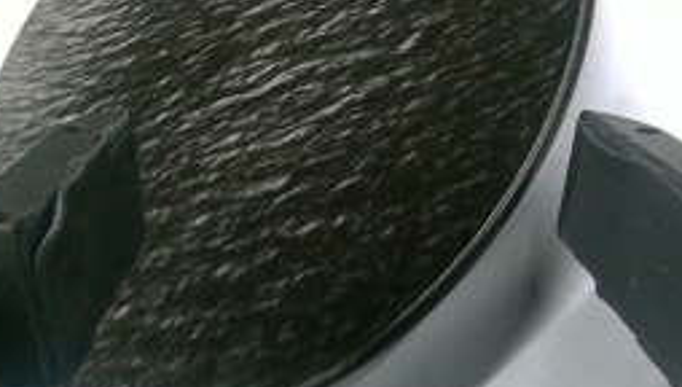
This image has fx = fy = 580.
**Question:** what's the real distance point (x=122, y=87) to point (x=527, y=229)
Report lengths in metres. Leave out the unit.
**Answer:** 0.142

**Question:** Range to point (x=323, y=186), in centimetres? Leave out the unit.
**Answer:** 14.3

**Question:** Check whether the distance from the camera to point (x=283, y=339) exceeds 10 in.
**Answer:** no

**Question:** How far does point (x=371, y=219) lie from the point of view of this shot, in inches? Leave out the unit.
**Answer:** 5.2

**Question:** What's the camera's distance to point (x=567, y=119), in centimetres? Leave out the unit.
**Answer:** 13.0

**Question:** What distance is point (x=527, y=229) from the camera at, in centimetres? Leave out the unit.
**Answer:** 12.6

